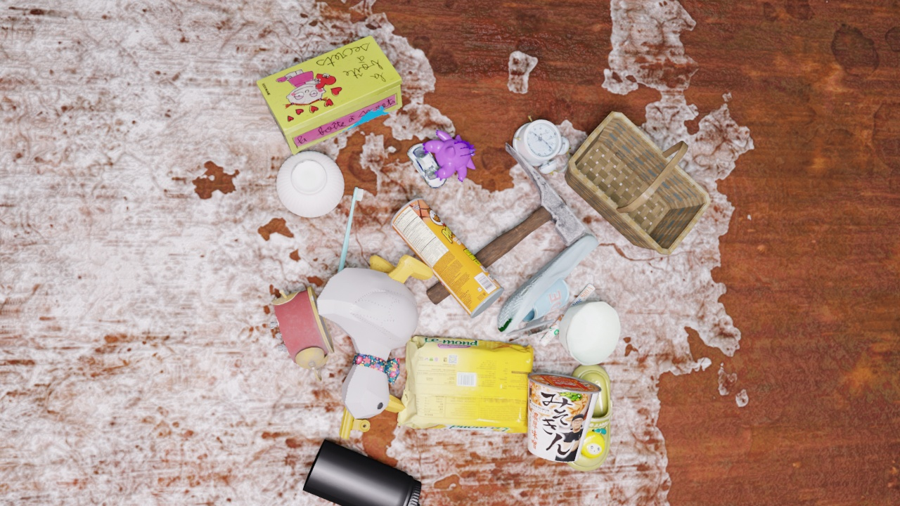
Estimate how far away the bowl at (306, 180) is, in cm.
111.6
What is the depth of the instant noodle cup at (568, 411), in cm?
107.9
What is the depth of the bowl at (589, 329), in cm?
116.2
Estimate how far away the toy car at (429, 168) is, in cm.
117.3
